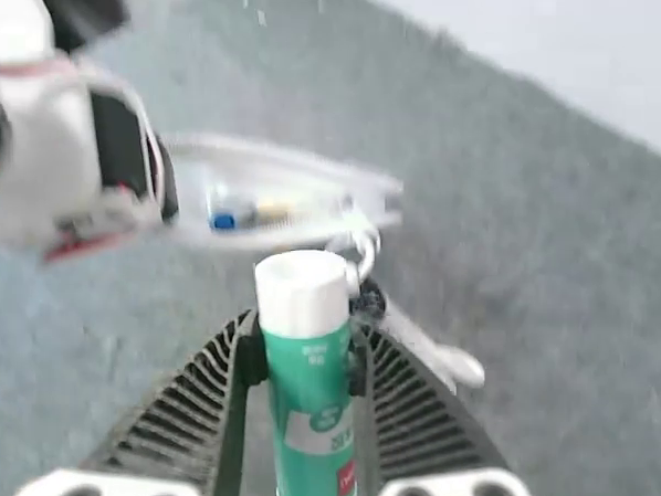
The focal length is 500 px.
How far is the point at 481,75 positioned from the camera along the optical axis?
1.660 feet

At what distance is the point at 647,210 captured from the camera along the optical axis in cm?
39.5

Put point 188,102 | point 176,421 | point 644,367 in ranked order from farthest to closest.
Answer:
point 188,102 → point 644,367 → point 176,421

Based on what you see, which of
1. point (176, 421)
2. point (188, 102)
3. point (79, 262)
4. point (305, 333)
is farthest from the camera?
point (188, 102)

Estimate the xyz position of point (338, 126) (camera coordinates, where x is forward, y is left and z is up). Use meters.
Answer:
(0.484, -0.008, 0.118)

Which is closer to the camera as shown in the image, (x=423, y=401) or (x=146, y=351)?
(x=423, y=401)

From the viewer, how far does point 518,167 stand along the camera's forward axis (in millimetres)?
431

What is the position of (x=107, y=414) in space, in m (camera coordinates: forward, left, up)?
(0.330, 0.146, -0.109)

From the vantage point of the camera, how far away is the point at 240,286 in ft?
1.255

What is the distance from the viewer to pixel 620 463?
0.290 m

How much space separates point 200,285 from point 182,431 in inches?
12.06

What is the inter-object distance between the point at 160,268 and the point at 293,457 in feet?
0.985

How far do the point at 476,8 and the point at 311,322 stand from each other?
483mm

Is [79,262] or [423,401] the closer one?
[423,401]

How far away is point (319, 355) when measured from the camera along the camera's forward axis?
0.115 meters

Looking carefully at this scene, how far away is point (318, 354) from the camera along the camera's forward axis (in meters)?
0.115

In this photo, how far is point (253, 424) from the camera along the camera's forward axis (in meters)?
0.323

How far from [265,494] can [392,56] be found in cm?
44.3

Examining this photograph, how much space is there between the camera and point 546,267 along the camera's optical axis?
14.61 inches

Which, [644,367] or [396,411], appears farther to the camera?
[644,367]

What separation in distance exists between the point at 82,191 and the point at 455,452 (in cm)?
15.9

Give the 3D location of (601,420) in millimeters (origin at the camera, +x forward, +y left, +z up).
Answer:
(305, -166, -106)

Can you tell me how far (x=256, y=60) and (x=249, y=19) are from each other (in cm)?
8.6
